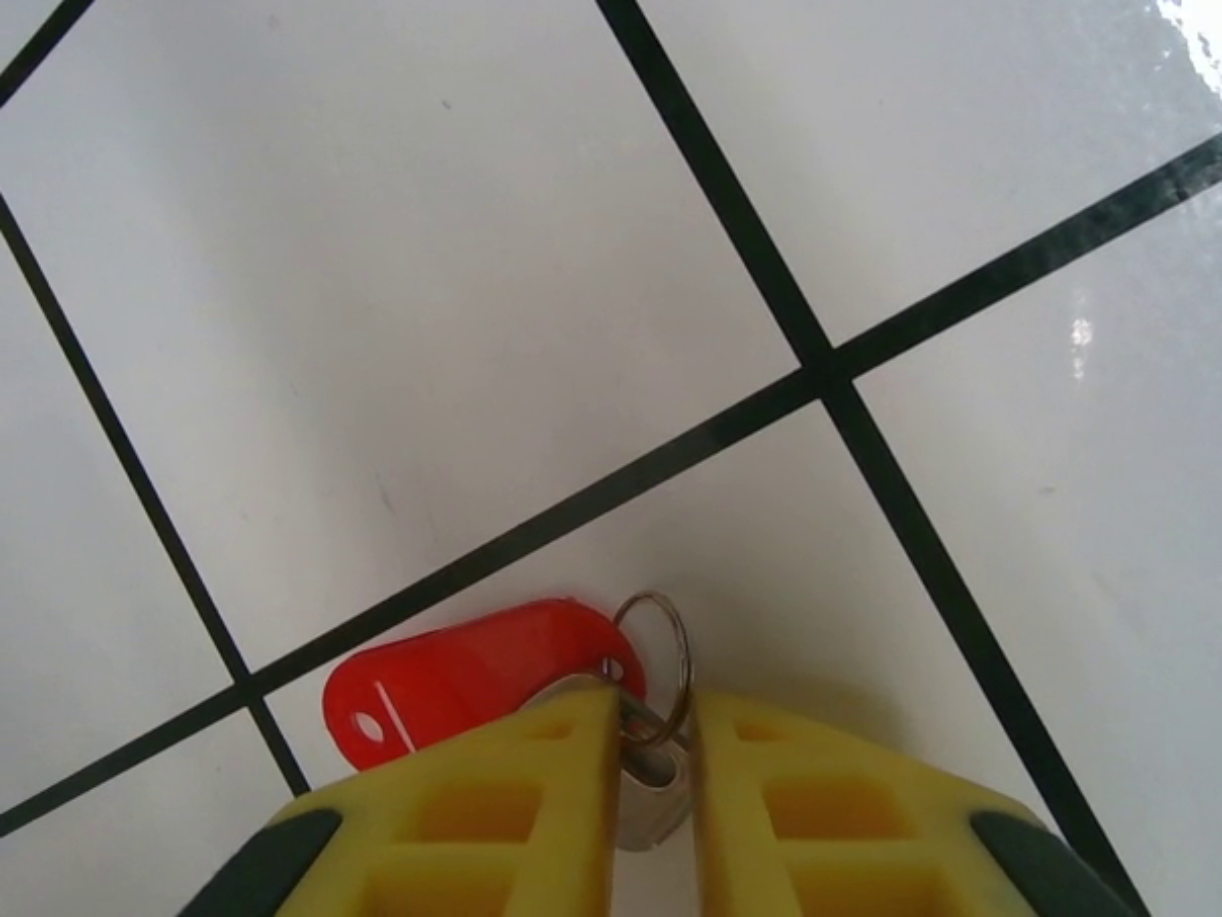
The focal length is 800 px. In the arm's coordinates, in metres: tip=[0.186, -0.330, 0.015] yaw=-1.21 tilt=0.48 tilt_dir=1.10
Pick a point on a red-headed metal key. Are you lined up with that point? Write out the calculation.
Red-headed metal key: at (476, 681)
Spot straight below the gripper: (668, 709)
Gap right in the picture ≈ -0.025 m
Gap up in the picture ≈ 0.002 m
Picture right, in the arm's axes = (cos(yaw), sin(yaw)) = (cos(-1.21), sin(-1.21)) = (0.353, -0.936)
Picture up, in the arm's axes = (-sin(yaw), cos(yaw)) = (0.936, 0.353)
Move = gap right × picture right + gap up × picture up = -0.025 × (0.353, -0.936) + 0.002 × (0.936, 0.353) = (-0.007, 0.024) m
Goal = tip + move = (0.186, -0.330) + (-0.007, 0.024) = (0.179, -0.306) m
Length of the move = √((-0.007)² + 0.024²) = 0.025 m
Lined up (within 0.02 m)? 0.025 ≥ 0.02, so no
